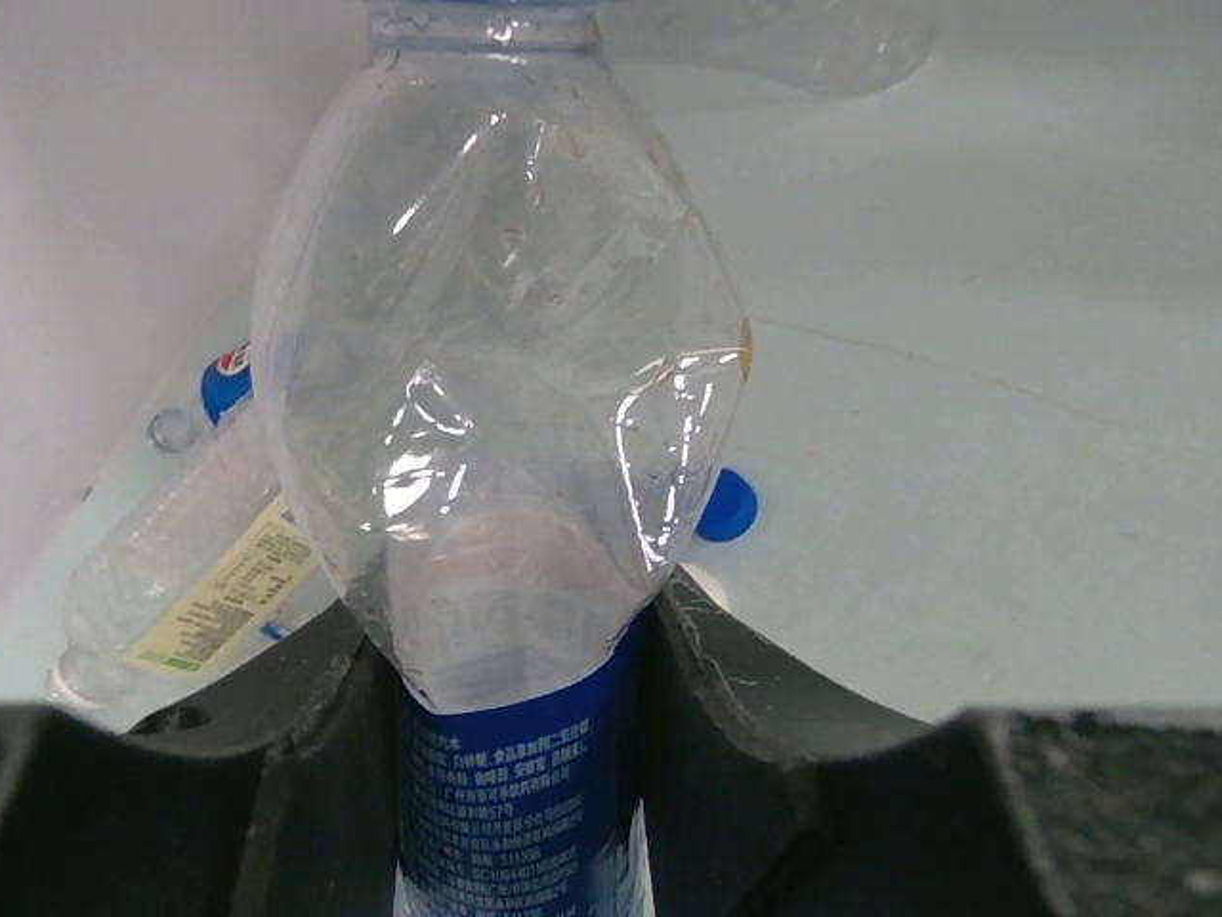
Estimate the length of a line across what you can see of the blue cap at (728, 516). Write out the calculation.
Physical size ≈ 2.8 cm
Edge pixels: (718, 541), (744, 480)
Size in pixels = √((744 − 718)² + (541 − 480)²) = 66 px
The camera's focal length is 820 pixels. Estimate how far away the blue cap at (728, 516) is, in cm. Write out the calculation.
Distance from the camera = focal length × physical size / size in pixels = 820 × 2.8 / 66 = 34.8 cm
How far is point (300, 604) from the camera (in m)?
0.46
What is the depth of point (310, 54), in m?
0.67
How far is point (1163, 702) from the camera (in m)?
0.24
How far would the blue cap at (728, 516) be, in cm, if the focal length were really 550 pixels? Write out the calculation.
Distance from the camera = focal length × physical size / size in pixels = 550 × 2.8 / 66 = 23.3 cm
